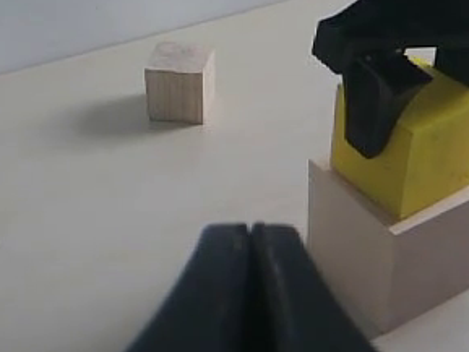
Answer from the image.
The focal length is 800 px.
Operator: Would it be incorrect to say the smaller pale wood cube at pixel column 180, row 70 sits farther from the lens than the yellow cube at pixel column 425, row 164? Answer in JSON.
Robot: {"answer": "no"}
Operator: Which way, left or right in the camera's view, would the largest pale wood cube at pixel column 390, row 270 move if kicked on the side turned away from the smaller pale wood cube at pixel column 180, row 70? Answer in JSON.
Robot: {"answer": "left"}
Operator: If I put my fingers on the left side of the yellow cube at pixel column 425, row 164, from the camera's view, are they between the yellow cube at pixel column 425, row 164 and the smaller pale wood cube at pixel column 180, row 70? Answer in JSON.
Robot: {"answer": "yes"}
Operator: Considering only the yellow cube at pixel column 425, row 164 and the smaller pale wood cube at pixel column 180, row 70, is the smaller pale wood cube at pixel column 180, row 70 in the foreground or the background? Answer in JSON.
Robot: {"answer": "the background"}
